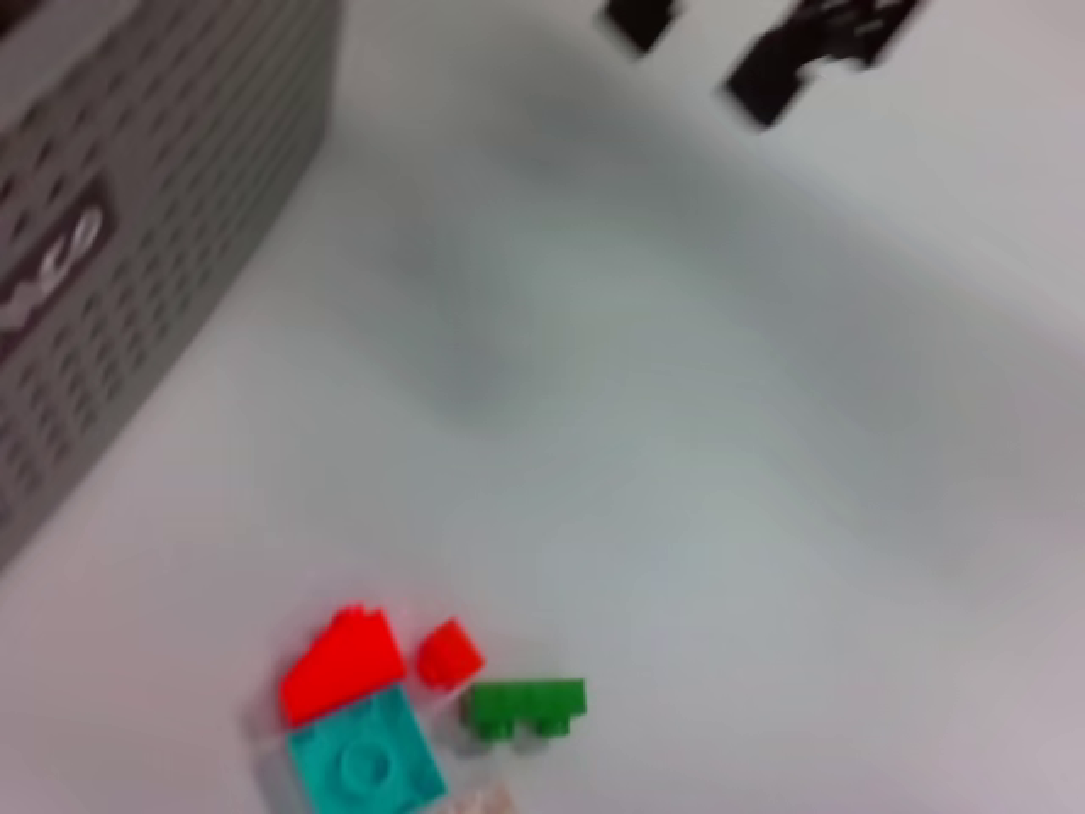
**Question:** If the two vertical halves of the frame changed places, would the red sloped block at (351, 660) be found to the left of the centre line?
**Answer:** no

**Question:** After a vertical flip (top swapped with bottom), which half of the image would the teal block at (363, 758) be in, left or right?
**Answer:** left

